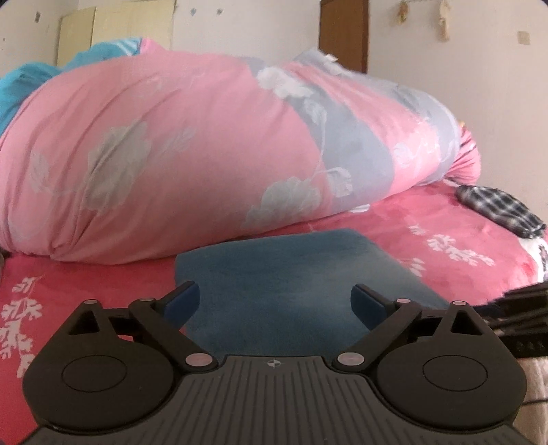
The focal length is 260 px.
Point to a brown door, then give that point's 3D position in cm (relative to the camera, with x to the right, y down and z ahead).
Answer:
(344,34), at (58.2, -163.8, 166.9)

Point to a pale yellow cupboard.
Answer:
[116,31]

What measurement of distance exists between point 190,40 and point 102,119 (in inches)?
80.72

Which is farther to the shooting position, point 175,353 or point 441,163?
point 441,163

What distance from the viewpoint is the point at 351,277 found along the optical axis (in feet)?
0.75

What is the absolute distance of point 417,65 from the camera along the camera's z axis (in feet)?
4.01

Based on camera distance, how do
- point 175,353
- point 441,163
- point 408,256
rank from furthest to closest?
point 441,163 > point 408,256 > point 175,353

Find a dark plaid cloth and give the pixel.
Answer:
[497,207]

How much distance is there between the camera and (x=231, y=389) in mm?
51

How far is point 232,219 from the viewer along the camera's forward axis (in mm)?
295

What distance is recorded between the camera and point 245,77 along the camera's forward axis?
1.026 ft

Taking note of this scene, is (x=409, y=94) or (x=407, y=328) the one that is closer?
(x=407, y=328)

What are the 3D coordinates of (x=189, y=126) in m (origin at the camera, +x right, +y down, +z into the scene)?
(-0.093, -0.110, 0.255)

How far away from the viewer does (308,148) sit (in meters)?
0.32

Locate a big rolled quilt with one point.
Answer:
[191,164]

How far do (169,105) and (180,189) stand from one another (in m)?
0.10

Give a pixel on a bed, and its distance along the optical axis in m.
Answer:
(479,236), 0.377 m

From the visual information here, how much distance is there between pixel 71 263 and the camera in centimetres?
25.8

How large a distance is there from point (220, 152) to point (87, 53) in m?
0.29

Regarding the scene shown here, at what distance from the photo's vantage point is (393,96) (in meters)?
0.50

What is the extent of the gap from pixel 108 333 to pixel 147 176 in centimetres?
20.9

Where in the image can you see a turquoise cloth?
(24, 78)

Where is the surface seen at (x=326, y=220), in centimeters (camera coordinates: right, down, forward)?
(8.3, -1.2, 41.0)
